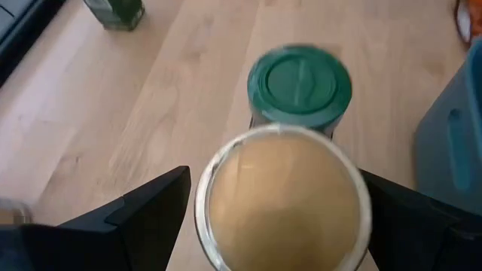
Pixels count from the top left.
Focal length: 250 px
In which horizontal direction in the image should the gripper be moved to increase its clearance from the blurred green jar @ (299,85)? Left.
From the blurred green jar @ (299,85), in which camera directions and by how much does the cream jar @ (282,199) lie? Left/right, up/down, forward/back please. Left: 1.0 cm, down: 4.3 cm, back: 2.0 cm.
